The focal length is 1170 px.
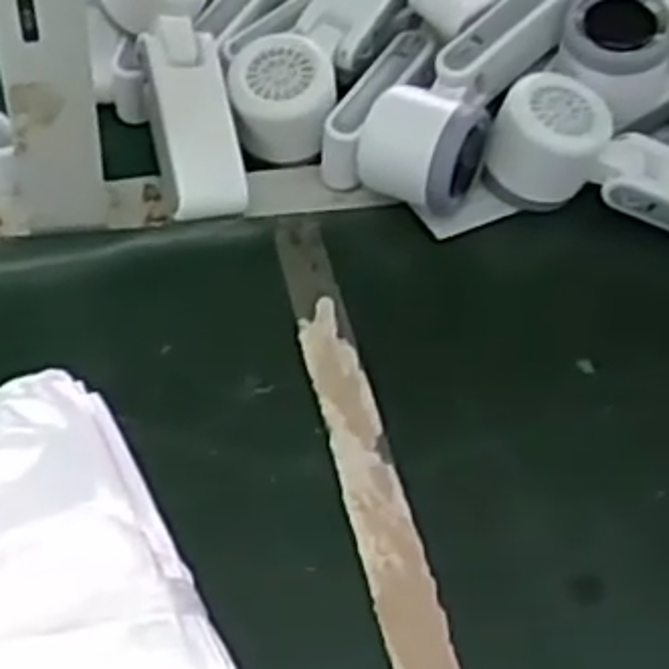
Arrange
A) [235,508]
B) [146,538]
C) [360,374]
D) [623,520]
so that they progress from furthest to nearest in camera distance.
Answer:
[623,520]
[360,374]
[235,508]
[146,538]

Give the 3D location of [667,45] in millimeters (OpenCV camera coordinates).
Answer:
(175, -152, 615)

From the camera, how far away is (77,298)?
1.828ft

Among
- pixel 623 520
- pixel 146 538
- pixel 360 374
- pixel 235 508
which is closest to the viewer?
pixel 146 538

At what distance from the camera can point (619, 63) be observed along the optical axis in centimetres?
61.3

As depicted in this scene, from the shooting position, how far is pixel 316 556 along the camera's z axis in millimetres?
498

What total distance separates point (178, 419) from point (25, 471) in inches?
3.52

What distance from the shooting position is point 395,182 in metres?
0.599

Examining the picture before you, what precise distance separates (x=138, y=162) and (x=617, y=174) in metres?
0.260

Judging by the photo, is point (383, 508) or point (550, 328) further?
point (550, 328)

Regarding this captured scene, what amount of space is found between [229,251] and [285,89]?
0.092m

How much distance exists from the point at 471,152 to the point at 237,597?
0.255 m

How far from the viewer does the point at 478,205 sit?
62.8 cm

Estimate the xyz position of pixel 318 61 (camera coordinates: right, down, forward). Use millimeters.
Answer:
(-9, -146, 623)

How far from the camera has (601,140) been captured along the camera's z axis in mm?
612

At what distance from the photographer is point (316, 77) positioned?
61.3cm

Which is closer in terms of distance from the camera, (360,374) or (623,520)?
(360,374)

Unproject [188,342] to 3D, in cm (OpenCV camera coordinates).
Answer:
(-7.0, 0.4, 56.0)

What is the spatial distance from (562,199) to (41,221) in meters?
0.272

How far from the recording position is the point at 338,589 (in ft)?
1.622

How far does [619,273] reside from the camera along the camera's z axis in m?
0.669

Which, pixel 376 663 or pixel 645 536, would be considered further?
pixel 645 536
